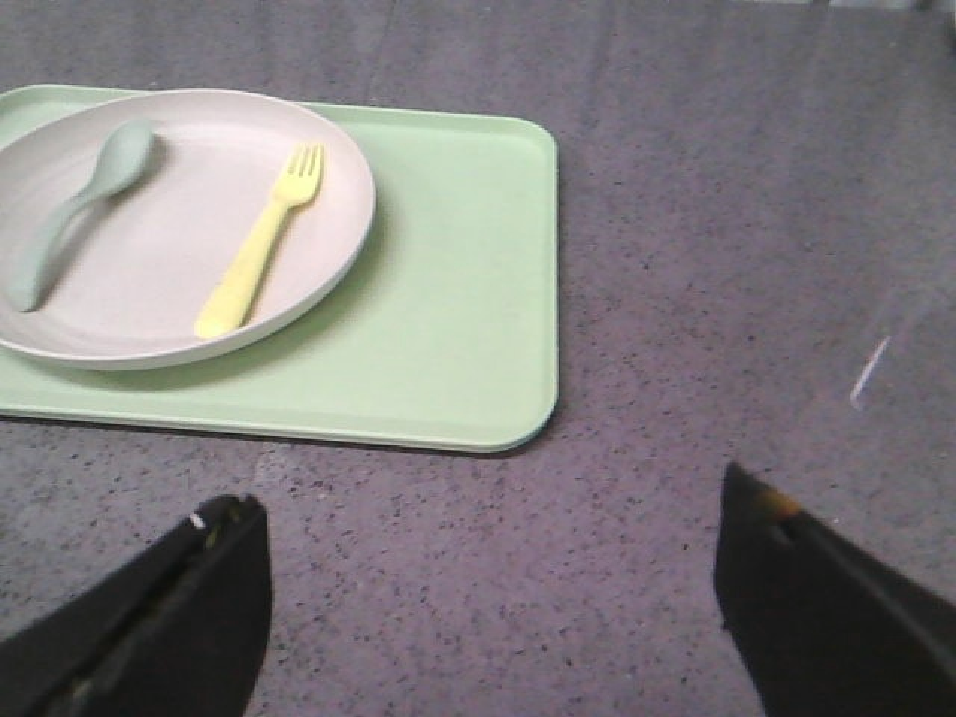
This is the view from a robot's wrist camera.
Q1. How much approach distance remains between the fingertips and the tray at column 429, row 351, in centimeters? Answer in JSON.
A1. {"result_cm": 24.2}

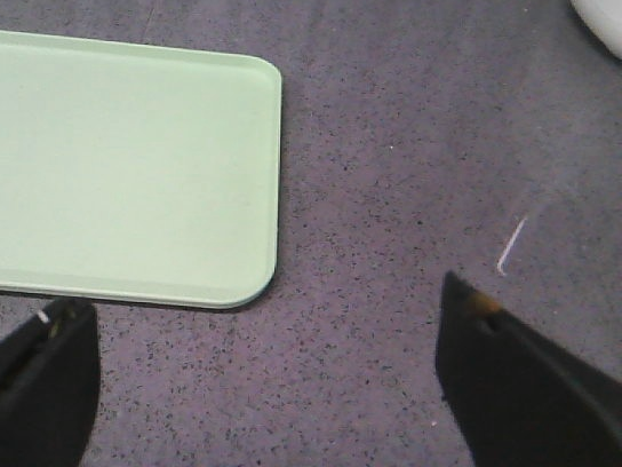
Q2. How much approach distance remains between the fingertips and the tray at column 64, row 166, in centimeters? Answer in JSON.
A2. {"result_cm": 28.3}

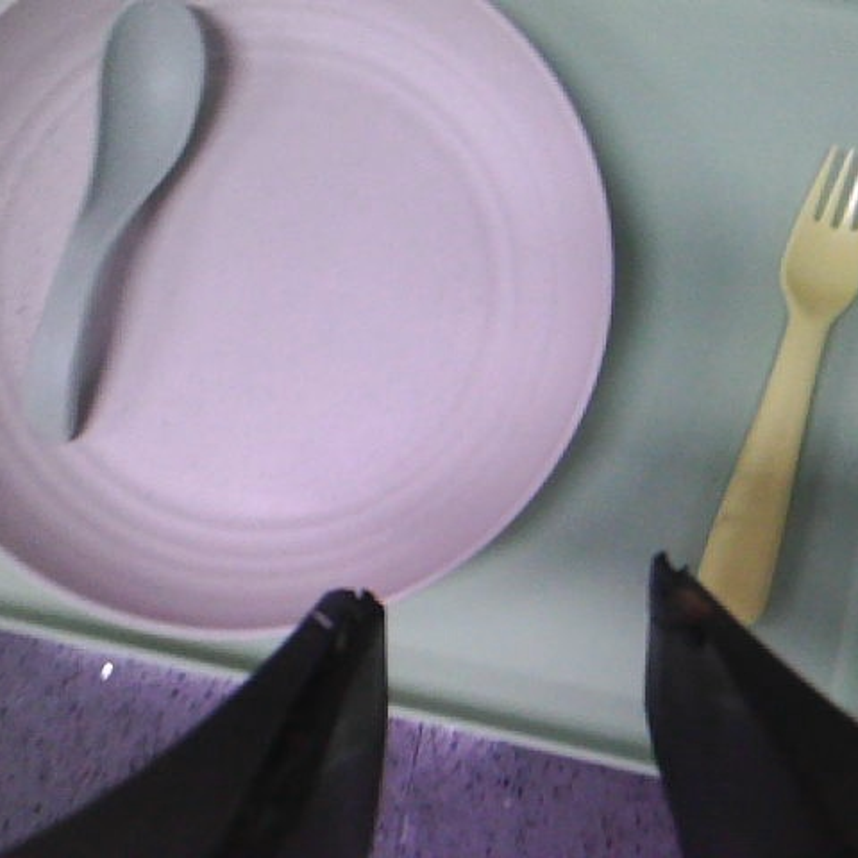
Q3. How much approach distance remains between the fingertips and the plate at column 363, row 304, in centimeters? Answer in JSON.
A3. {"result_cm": 18.6}

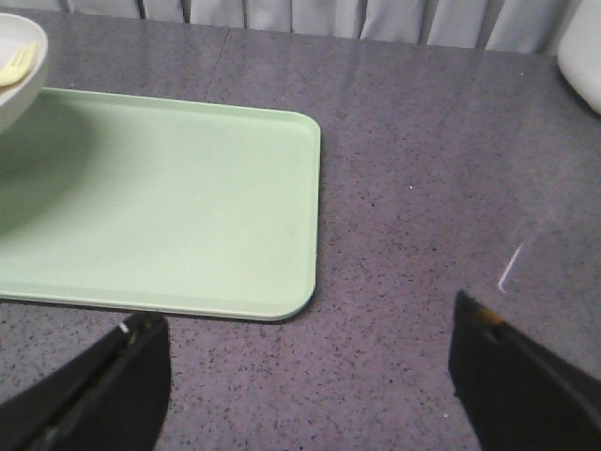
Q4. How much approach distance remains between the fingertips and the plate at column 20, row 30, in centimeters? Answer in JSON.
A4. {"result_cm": 34.7}

